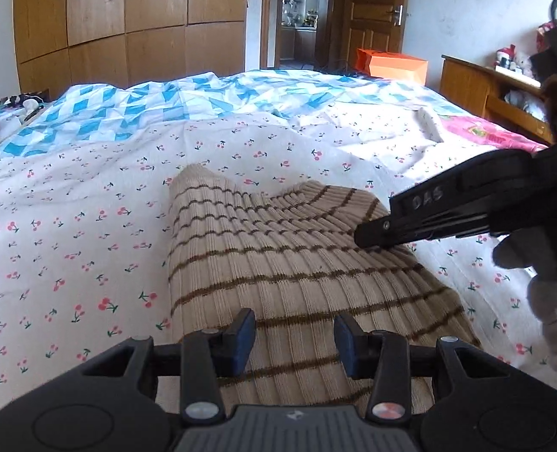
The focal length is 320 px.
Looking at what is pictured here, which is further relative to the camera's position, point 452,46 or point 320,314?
point 452,46

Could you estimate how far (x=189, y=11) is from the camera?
1.725m

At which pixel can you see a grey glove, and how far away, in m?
(556, 284), 0.111 m

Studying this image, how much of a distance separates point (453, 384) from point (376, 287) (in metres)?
0.133

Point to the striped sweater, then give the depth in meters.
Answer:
[292, 279], 0.189 meters

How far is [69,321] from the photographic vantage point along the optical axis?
20.8 centimetres

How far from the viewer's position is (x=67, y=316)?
0.212m

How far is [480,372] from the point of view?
0.228ft

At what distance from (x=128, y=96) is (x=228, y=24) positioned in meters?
1.506

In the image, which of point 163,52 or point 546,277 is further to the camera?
point 163,52

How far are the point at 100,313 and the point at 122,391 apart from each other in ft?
0.629

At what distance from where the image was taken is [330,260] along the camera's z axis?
21.0 centimetres

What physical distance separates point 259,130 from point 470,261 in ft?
1.108

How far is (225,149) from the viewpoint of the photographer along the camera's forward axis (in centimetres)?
44.4

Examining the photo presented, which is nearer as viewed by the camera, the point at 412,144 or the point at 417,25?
the point at 412,144

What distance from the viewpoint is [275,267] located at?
19.7cm

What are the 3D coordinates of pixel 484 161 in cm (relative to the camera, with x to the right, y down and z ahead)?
(8.6, -2.8, 11.1)

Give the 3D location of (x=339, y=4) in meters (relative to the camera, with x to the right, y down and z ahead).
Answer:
(0.569, -2.228, 2.571)

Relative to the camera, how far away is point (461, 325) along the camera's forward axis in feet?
0.538
